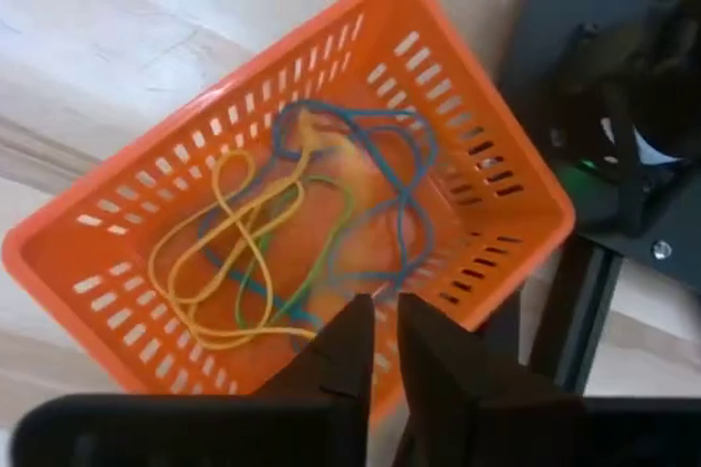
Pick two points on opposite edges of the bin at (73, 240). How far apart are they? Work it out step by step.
Real span ≈ 15.3 cm
Opposite edges: (106, 369), (501, 98)
Span in pixels = √((501 - 106)² + (369 - 98)²) = 479 px
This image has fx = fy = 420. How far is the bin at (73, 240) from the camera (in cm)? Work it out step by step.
Distance = focal length · real span / span in pixels = 420 · 15.3 / 479 = 13.4 cm
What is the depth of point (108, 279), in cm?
14.1
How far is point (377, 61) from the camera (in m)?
0.176
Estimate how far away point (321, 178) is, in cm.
18.8
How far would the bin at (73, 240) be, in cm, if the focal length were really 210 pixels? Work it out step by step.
Distance = focal length · real span / span in pixels = 210 · 15.3 / 479 = 6.7 cm
